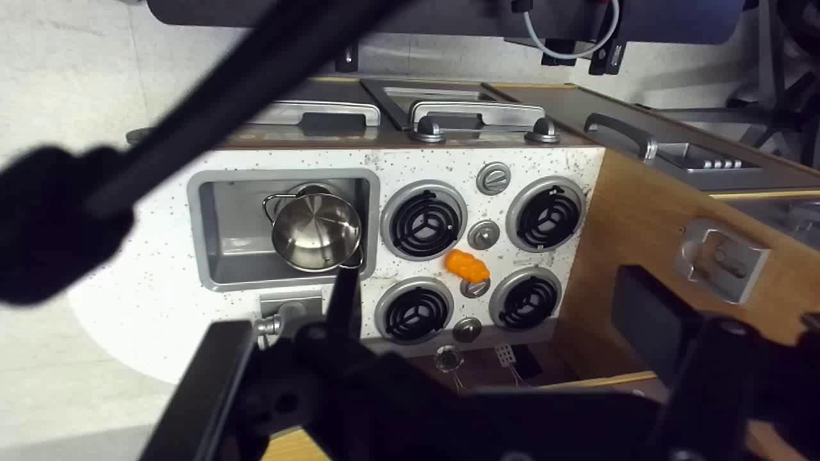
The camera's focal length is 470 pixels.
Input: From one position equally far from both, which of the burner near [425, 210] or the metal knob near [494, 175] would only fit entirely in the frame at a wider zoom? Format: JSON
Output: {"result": "the burner"}
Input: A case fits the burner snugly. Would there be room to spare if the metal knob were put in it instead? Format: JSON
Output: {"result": "yes"}
